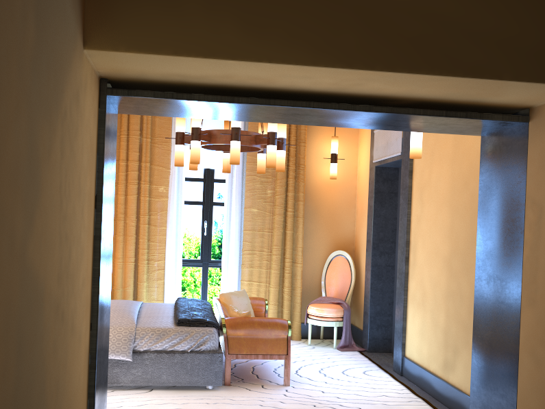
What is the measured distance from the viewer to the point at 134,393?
16.1 feet

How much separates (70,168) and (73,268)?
1.51 feet

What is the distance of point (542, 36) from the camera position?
3070 millimetres

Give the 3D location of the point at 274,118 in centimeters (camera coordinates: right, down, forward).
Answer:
(1, -54, 381)

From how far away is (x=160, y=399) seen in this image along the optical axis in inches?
189

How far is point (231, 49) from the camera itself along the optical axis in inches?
112

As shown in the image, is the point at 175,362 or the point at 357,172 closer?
the point at 175,362

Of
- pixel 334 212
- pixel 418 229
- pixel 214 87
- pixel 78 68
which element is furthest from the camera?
pixel 334 212

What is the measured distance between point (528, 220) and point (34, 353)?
2831 mm

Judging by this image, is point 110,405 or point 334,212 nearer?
point 110,405

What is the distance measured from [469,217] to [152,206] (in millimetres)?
3934

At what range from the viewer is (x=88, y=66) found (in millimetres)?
2879

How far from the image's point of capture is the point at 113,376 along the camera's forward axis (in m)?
4.97

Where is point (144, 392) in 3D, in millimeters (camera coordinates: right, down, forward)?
(-1055, 1559, 4951)

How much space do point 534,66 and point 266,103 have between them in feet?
4.53

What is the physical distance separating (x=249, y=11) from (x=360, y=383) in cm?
383

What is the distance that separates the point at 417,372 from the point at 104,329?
3.20 metres

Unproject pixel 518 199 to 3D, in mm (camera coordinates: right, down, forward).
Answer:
(1487, -32, 3709)

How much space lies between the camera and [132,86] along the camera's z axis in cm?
347

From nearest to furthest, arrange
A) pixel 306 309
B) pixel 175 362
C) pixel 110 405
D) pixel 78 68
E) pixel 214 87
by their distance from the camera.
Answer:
pixel 78 68 → pixel 214 87 → pixel 110 405 → pixel 175 362 → pixel 306 309

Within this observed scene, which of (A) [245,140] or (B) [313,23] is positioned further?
(A) [245,140]

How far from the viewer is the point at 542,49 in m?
3.07

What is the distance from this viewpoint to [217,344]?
5166 millimetres
